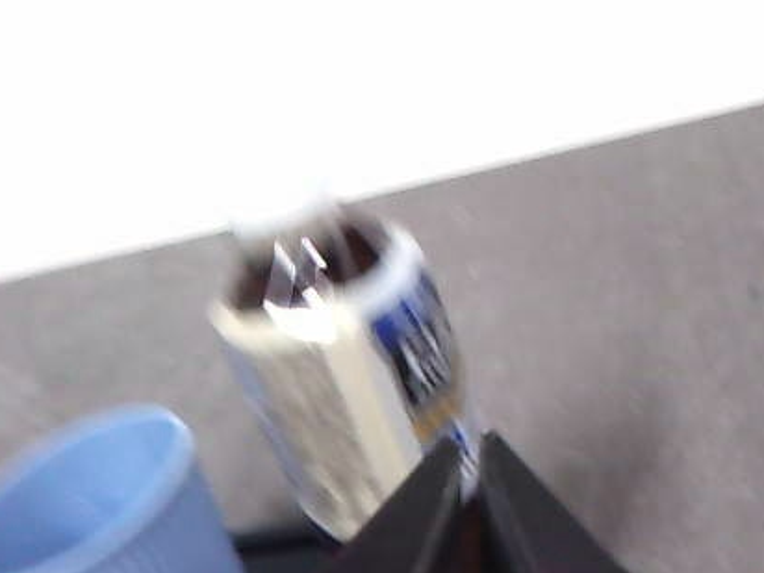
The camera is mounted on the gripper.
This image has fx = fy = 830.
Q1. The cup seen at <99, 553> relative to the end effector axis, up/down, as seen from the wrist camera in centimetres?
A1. 10.5 down

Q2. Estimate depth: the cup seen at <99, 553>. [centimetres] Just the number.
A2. 25.8

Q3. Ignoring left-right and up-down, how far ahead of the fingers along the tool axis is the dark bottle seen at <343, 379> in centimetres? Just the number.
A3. 8.0

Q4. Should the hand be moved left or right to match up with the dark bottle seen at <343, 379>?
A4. left

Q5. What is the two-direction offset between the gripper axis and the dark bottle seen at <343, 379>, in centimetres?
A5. 3.1 left, then 3.1 down

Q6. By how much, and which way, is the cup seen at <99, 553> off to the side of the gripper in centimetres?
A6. 11.3 left

